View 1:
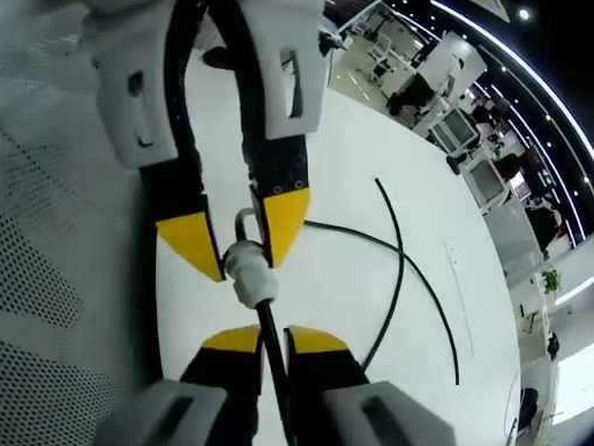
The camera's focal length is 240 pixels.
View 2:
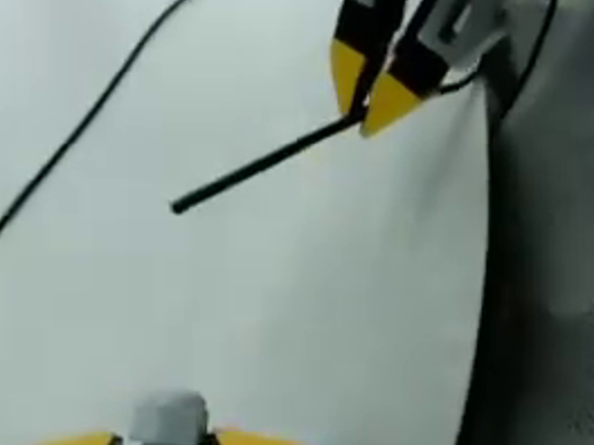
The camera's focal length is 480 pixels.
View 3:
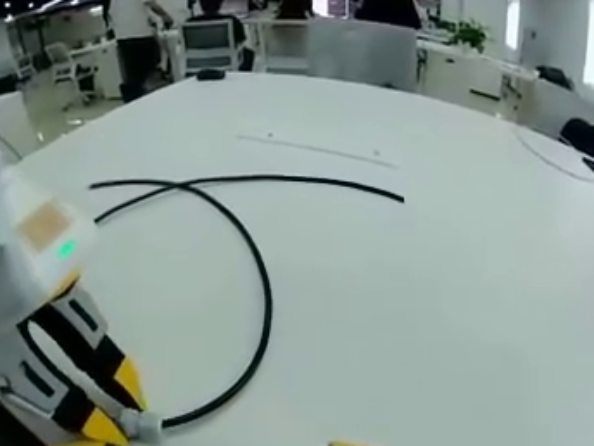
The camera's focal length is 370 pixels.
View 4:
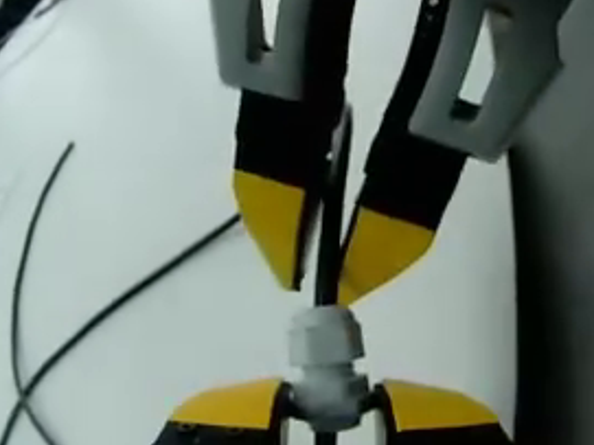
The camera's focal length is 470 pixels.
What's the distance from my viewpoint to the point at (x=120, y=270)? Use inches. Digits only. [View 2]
11.0
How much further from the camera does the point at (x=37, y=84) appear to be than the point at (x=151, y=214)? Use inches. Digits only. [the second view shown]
4.9
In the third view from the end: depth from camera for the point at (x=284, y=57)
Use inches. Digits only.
15.4
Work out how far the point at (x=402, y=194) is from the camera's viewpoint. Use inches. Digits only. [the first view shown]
19.3
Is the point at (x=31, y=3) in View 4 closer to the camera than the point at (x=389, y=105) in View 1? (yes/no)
Yes
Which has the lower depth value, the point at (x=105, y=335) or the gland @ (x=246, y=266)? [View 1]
gland @ (x=246, y=266)
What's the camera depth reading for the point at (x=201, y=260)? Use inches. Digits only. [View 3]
14.6
